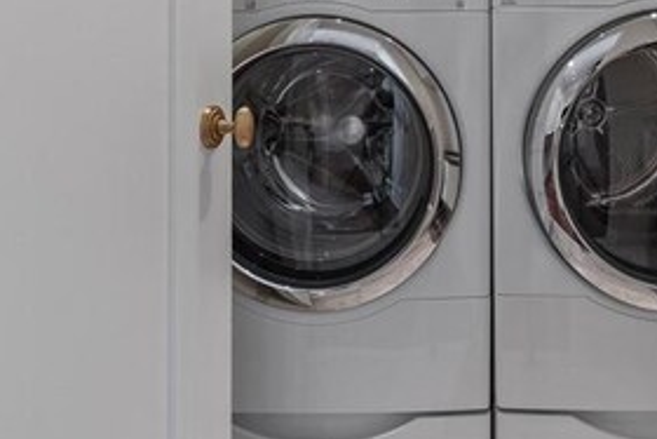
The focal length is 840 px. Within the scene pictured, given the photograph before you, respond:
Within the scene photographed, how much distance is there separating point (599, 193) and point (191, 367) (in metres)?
0.91

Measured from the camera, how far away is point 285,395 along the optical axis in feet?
5.47

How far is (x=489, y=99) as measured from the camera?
1.55 metres

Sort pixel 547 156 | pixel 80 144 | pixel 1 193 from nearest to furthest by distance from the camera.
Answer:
pixel 1 193, pixel 80 144, pixel 547 156

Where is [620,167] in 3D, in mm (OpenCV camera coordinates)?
(554, -96, 1535)

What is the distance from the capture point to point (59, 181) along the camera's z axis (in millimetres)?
684

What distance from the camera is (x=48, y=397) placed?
68cm

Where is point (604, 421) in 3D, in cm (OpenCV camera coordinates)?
(53, 38, 160)

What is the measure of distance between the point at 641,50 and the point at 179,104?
960 millimetres

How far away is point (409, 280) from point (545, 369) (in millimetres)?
309

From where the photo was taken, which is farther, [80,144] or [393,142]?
[393,142]

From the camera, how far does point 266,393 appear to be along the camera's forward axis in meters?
1.67

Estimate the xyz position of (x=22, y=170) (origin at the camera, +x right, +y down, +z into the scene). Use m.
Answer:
(-0.21, -0.04, 0.63)

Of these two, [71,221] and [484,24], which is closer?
[71,221]

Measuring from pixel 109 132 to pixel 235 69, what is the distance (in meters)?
0.82

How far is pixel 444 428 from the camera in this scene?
1634 mm

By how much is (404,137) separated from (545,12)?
0.35m

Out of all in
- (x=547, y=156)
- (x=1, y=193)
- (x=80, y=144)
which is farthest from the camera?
(x=547, y=156)

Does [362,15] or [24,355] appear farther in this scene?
[362,15]

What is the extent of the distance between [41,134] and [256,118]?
99cm

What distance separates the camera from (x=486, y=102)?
1.55 meters

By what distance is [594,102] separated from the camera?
1.52 metres

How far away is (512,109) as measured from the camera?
153 centimetres
